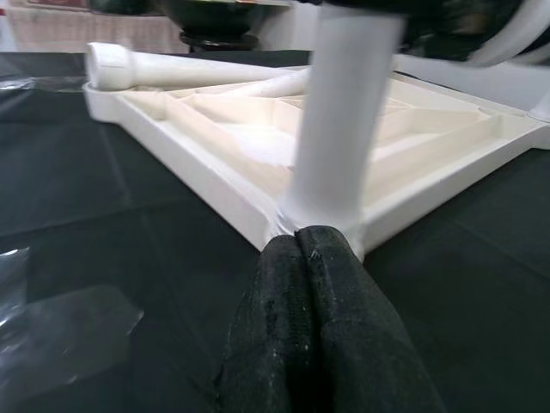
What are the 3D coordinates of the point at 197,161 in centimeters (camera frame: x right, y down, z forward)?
(-5.7, -3.3, 24.9)

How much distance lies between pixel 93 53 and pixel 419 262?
0.350 m

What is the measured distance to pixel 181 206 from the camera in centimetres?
25.3

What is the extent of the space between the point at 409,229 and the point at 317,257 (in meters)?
0.201

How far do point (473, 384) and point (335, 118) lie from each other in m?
0.136

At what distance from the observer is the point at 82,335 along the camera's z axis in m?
0.157

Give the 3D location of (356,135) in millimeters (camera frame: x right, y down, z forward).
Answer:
(35, -31, 153)

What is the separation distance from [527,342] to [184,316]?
0.180m

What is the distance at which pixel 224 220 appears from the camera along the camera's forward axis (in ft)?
0.801

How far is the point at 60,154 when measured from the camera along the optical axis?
0.295m

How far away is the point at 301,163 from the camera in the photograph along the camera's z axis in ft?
0.550

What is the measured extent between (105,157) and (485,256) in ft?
1.017

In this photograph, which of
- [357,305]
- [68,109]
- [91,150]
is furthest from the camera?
[68,109]

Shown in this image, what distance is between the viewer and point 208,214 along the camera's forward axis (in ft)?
0.814

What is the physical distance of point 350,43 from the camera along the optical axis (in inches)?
5.28

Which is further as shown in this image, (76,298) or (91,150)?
(91,150)

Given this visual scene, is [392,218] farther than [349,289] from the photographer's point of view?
Yes

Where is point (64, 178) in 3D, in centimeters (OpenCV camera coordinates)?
(-16.3, -2.2, 26.6)

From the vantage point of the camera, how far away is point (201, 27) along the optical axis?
0.897 meters

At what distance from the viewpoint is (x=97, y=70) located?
13.49 inches

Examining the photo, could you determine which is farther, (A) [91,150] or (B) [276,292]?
(A) [91,150]

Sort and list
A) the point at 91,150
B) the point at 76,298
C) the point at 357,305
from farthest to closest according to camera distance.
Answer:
the point at 91,150 > the point at 76,298 > the point at 357,305

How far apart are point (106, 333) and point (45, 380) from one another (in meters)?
0.028
